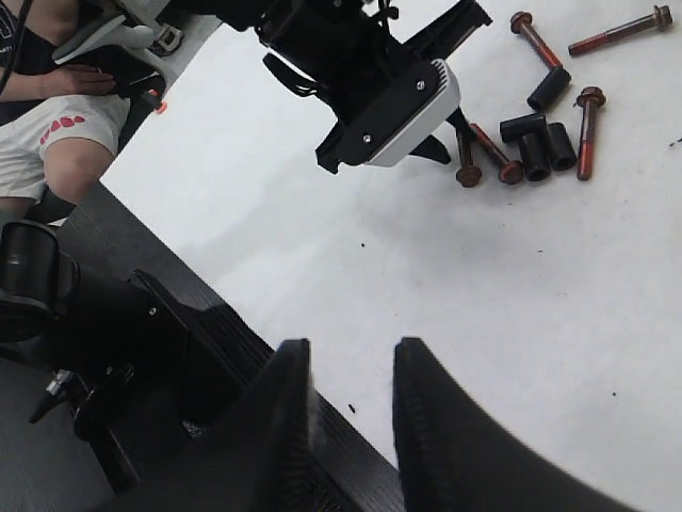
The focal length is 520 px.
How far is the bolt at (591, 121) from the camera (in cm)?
41.3
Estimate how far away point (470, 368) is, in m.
0.369
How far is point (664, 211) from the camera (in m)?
0.350
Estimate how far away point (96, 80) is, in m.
1.323
